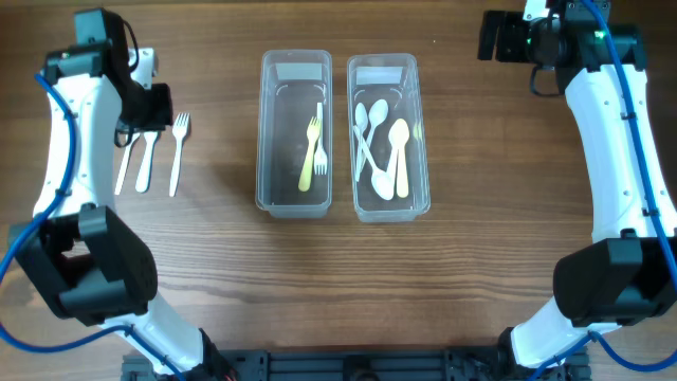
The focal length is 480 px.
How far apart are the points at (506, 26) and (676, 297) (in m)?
0.392
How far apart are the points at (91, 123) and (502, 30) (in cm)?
52.7
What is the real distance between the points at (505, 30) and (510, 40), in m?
0.017
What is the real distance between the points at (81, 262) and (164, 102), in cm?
31.9
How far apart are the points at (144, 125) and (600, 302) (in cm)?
63.4
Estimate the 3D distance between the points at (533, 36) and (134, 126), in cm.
57.3
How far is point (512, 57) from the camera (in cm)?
67.2
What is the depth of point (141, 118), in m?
0.701
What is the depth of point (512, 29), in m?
0.657
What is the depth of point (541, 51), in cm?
59.1
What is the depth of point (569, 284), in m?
0.489
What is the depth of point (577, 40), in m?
0.492
